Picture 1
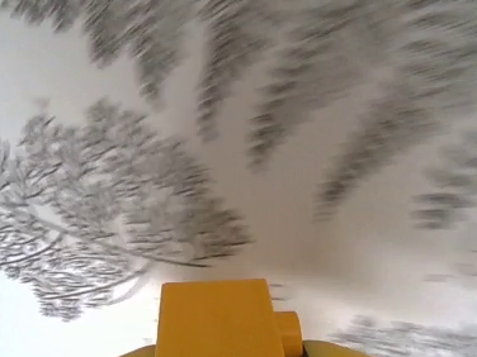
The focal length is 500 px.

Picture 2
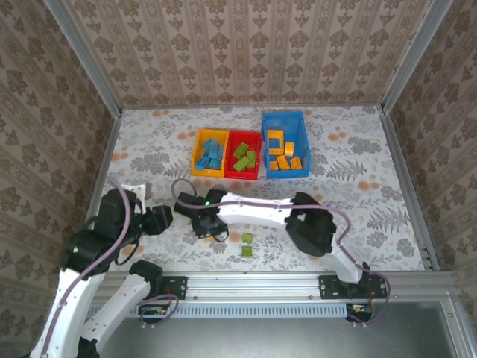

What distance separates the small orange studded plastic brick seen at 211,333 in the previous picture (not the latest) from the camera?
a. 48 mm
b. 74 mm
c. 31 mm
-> b.
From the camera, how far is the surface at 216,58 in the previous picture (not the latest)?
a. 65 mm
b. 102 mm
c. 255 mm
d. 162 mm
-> b.
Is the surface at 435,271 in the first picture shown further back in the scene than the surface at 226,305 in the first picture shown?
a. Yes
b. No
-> a.
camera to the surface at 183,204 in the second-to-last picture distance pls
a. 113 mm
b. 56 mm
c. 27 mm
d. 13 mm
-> a.
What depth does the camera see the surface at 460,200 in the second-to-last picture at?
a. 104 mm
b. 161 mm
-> a.
